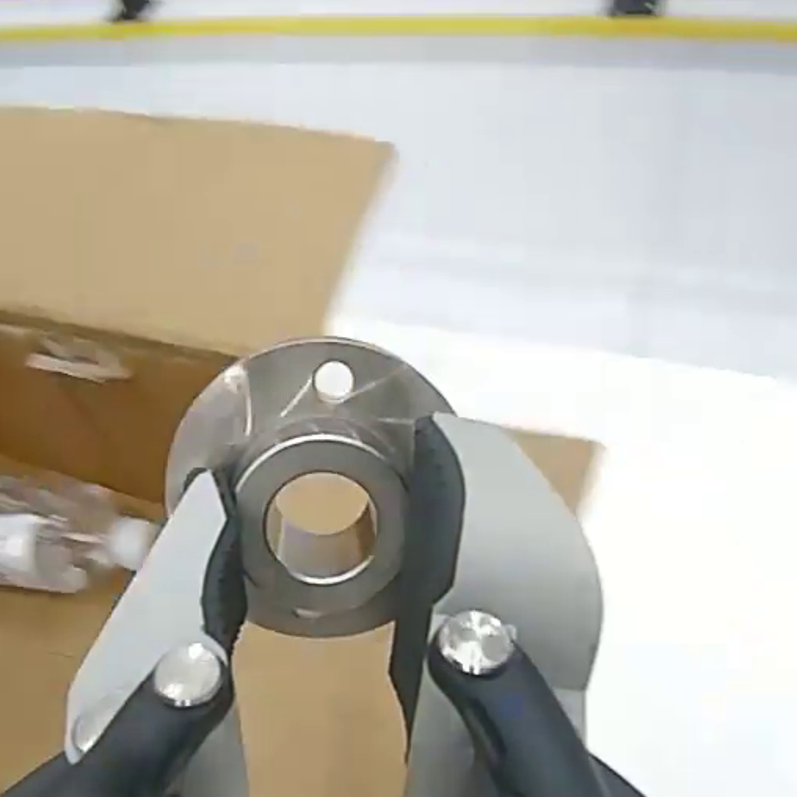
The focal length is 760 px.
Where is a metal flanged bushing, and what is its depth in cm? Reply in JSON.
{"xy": [302, 410], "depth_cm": 14.7}
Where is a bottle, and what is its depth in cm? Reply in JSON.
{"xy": [50, 531], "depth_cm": 42.9}
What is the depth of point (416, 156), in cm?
168.1
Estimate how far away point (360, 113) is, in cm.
180.2
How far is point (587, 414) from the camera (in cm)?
46.7
